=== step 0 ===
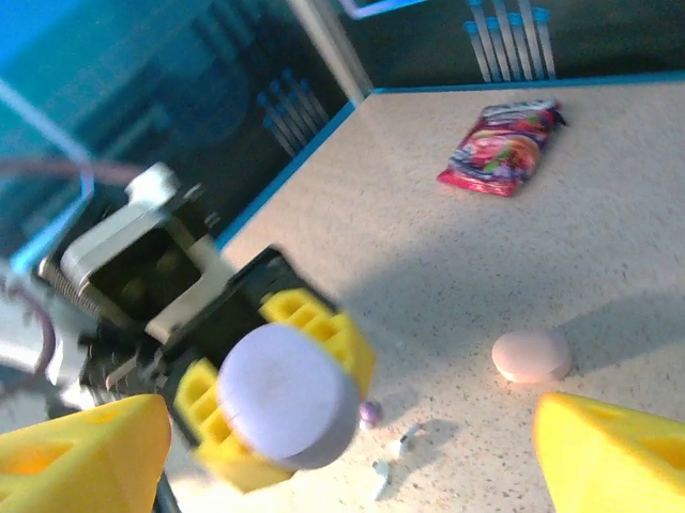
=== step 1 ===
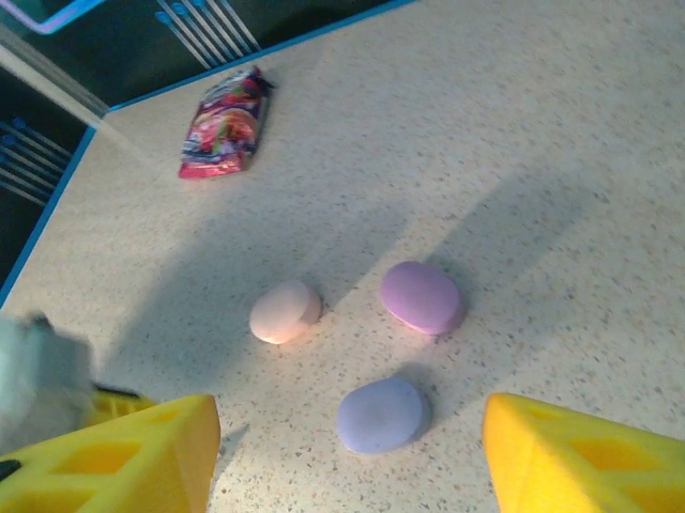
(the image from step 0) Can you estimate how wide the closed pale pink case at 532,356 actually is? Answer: 0.042 m
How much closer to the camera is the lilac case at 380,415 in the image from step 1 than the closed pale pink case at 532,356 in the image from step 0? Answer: 0.077 m
